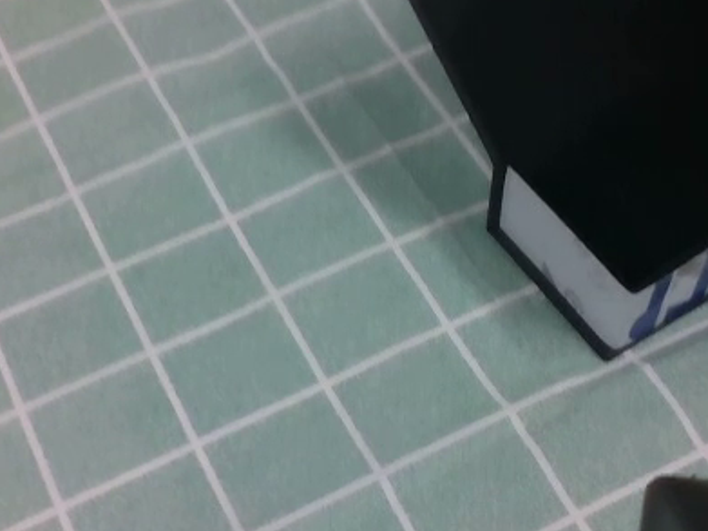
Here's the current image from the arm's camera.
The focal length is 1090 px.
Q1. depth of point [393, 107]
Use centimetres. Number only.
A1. 42.3

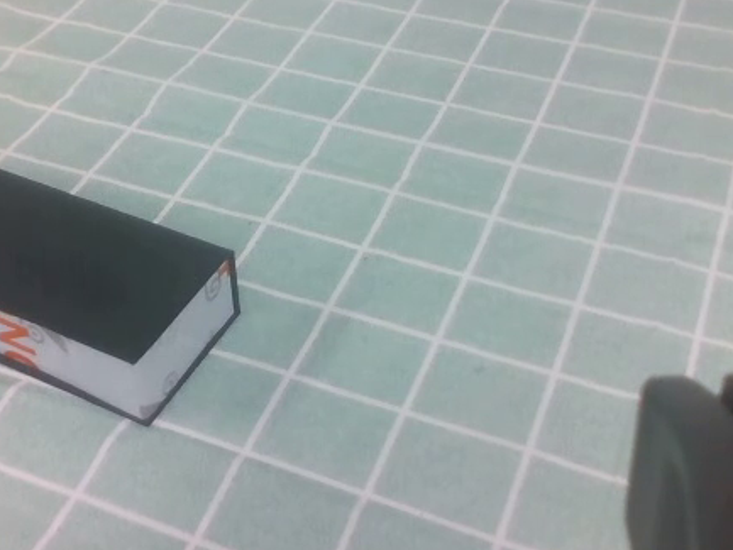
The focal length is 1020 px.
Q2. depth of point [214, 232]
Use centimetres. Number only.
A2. 47.6

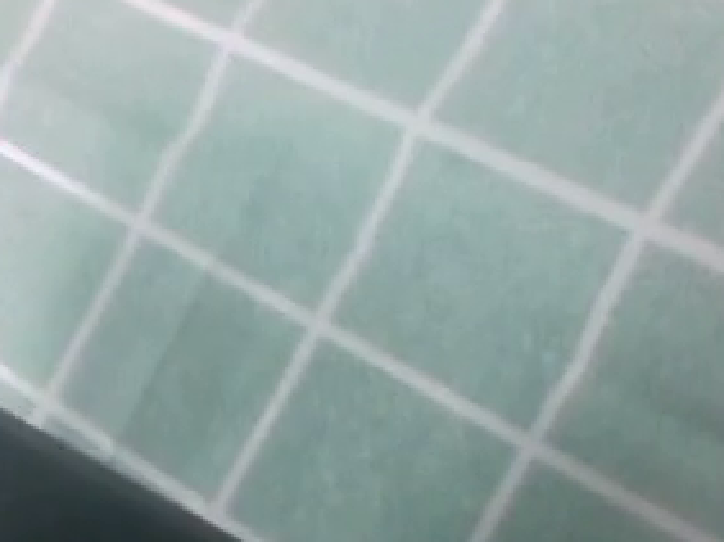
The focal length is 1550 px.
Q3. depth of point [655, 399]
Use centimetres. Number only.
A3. 26.2

